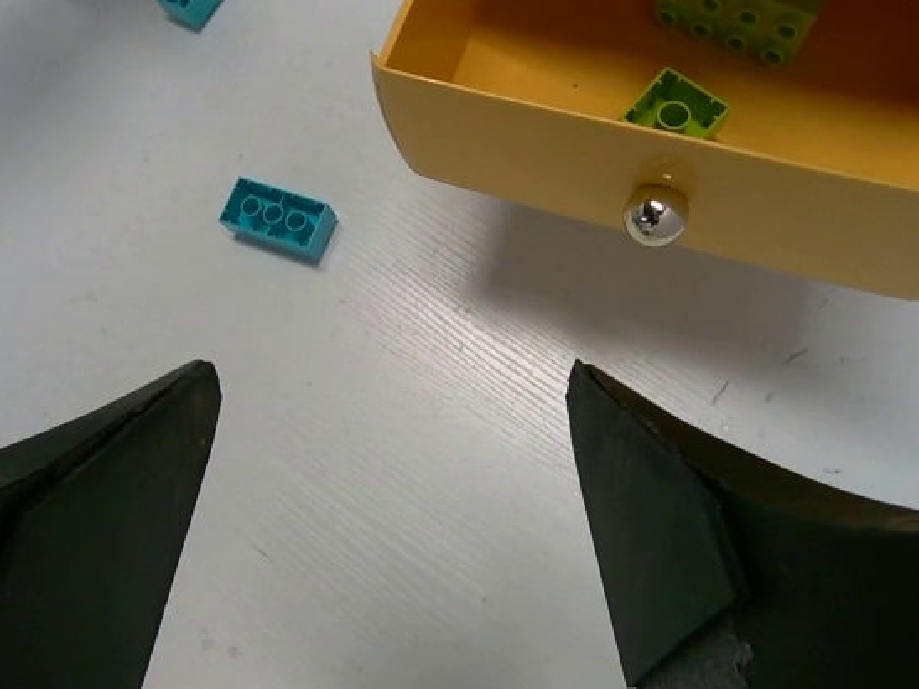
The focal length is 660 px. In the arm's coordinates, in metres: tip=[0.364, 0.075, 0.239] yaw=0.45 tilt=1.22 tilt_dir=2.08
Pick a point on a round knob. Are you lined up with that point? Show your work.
Round knob: at (656, 212)
Spot straight below the gripper: (474, 467)
Gap right in the picture ≈ 0.079 m
Gap up in the picture ≈ 0.075 m
Picture right, in the arm's axes = (cos(yaw), sin(yaw)) = (cos(0.45), sin(0.45)) = (0.900, 0.435)
Picture up, in the arm's axes = (-sin(yaw), cos(yaw)) = (-0.435, 0.900)
Move = gap right * picture right + gap up * picture up = 0.079 * (0.900, 0.435) + 0.075 * (-0.435, 0.900) = (0.038, 0.102) m
Target = tip + move = (0.364, 0.075) + (0.038, 0.102) = (0.402, 0.177) m
Distance to move = sqrt(0.038^2 + 0.102^2) = 0.109 m
Lined up (within 0.02 m)? 0.109 >= 0.02, so no
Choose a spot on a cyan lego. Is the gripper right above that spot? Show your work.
Cyan lego: at (279, 220)
Spot straight below the gripper: (474, 467)
Gap right in the picture ≈ -0.113 m
Gap up in the picture ≈ 0.143 m
Picture right, in the arm's axes = (cos(yaw), sin(yaw)) = (cos(0.45), sin(0.45)) = (0.900, 0.435)
Picture up, in the arm's axes = (-sin(yaw), cos(yaw)) = (-0.435, 0.900)
Move = gap right * picture right + gap up * picture up = -0.113 * (0.900, 0.435) + 0.143 * (-0.435, 0.900) = (-0.164, 0.080) m
Target = tip + move = (0.364, 0.075) + (-0.164, 0.080) = (0.200, 0.155) m
Distance to move = sqrt((-0.164)^2 + 0.080^2) = 0.182 m
Lined up (within 0.02 m)? 0.182 >= 0.02, so no
